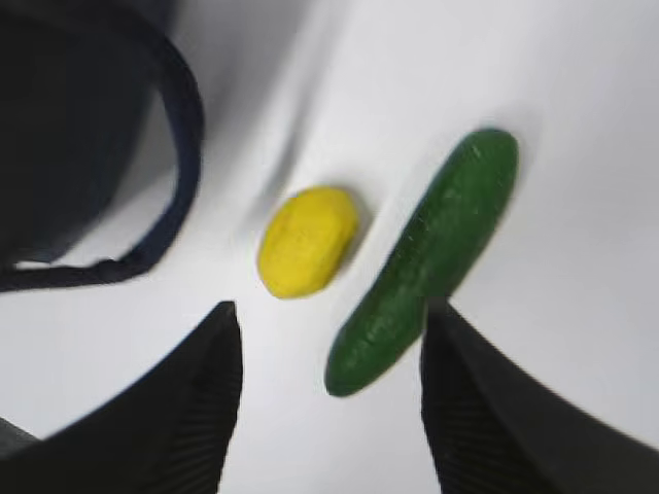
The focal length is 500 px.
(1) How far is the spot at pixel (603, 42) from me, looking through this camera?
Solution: Somewhere near 249 mm.
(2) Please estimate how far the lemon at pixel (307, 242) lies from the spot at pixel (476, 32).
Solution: Roughly 140 mm.
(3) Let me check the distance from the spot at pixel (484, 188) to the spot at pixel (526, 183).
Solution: Around 42 mm, point to point.
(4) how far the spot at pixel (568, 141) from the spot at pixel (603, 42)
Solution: Estimated: 49 mm.
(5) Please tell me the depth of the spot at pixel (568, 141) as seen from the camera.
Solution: Close to 261 mm.
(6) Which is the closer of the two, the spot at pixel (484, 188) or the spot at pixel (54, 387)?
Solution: Looks like the spot at pixel (484, 188).
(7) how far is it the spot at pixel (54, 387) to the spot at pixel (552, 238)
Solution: The distance is about 350 mm.
